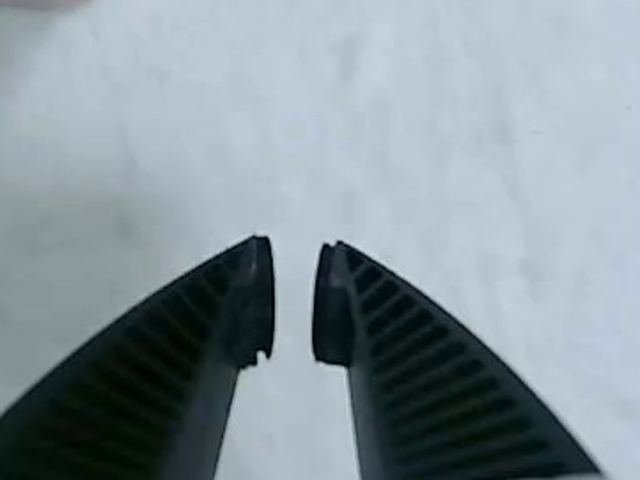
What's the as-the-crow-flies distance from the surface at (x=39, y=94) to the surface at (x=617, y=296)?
Roughly 0.144 m in a straight line.
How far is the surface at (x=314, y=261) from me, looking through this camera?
Roughly 0.190 m from the viewpoint.
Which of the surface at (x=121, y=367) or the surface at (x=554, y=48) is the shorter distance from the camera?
The surface at (x=121, y=367), I think.
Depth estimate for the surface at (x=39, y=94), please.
It's 0.189 m away.
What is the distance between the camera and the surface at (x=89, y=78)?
It's roughly 0.190 m from the lens.
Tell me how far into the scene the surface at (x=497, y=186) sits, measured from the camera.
Depth: 0.190 m.
